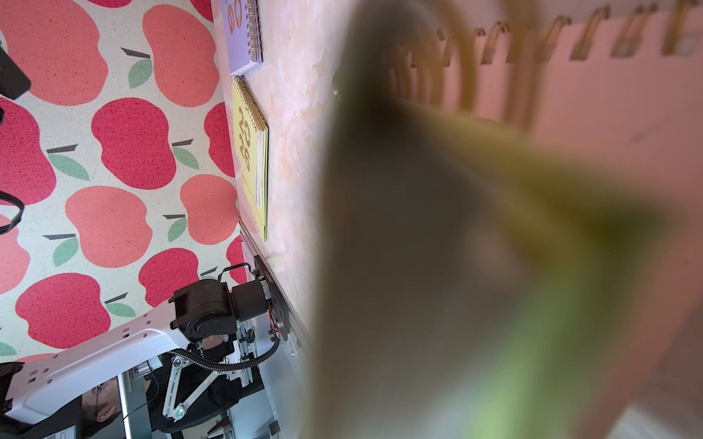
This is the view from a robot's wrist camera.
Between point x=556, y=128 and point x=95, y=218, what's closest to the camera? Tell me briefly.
point x=556, y=128
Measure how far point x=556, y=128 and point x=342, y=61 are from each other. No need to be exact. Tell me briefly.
roughly 14 centimetres
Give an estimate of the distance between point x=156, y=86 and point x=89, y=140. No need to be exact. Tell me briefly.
17 centimetres
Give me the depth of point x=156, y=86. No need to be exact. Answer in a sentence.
It's about 58 centimetres away.
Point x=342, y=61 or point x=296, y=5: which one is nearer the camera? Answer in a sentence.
Point x=342, y=61 is closest.
